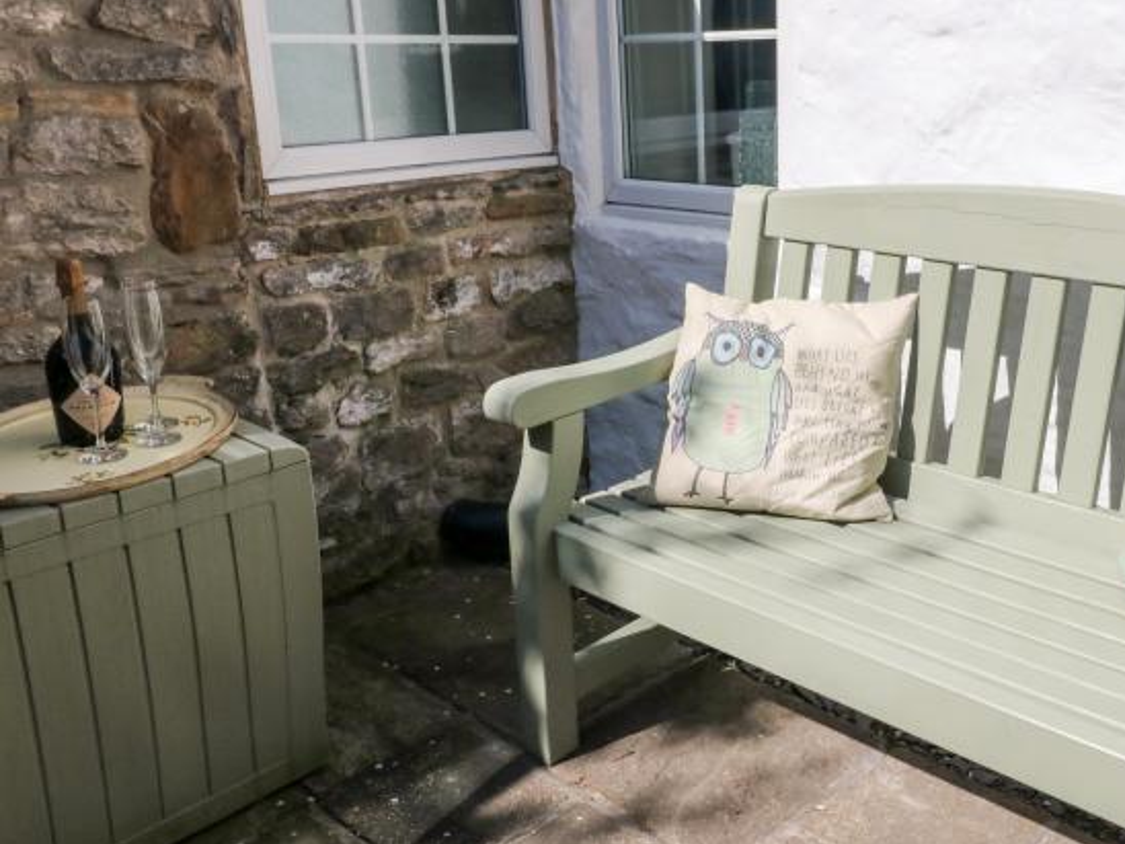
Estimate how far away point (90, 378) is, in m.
2.04
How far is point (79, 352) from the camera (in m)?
2.08
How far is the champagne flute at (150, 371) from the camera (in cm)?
209.2
